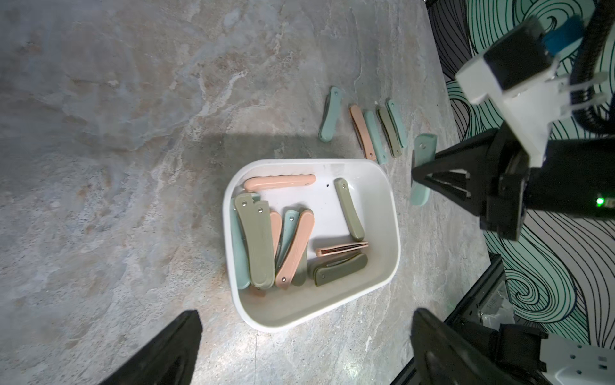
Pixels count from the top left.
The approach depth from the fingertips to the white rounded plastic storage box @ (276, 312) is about 9.4 cm.
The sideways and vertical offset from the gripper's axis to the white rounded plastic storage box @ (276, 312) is 2.9 cm left and 12.3 cm down.
